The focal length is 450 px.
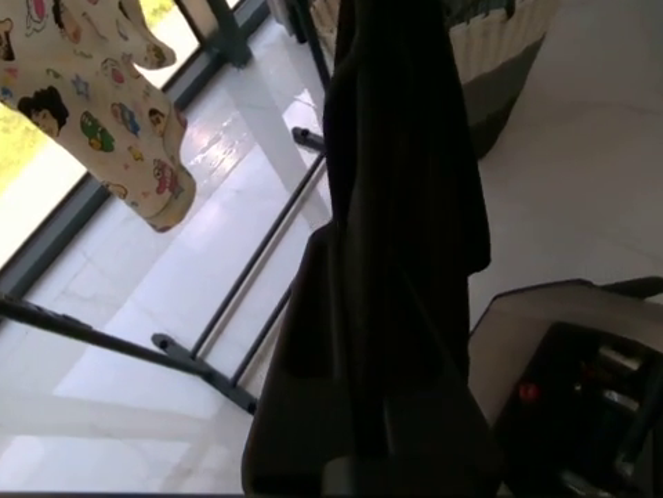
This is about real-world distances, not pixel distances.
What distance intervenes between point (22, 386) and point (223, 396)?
65.7cm

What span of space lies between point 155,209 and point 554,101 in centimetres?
114.7

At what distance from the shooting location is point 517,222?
1173 millimetres

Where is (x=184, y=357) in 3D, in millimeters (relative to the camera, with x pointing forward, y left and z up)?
(1190, 399, -292)

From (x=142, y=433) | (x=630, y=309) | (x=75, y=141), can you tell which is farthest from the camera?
(x=142, y=433)

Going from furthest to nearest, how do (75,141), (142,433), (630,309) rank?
(142,433)
(630,309)
(75,141)

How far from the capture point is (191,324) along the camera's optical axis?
1.255m

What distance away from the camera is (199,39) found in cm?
161.4

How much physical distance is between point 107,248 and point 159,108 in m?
0.872

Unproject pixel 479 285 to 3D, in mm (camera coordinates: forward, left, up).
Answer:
(1112, -356, -89)

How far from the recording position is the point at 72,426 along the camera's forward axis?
1198mm

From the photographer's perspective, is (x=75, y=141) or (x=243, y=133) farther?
(x=243, y=133)

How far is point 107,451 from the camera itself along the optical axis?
1.152 metres

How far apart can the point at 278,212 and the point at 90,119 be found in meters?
0.840

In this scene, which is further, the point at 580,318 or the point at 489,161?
the point at 489,161

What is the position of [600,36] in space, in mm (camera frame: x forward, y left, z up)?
(1330, -767, 609)

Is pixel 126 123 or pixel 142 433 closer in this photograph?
pixel 126 123

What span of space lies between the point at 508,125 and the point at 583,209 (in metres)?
0.311

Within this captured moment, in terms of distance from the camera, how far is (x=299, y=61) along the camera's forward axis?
1.550 metres

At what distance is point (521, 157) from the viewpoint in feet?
4.069

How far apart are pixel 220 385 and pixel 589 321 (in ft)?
2.735

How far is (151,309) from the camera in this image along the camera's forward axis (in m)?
1.298

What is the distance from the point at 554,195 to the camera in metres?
1.181
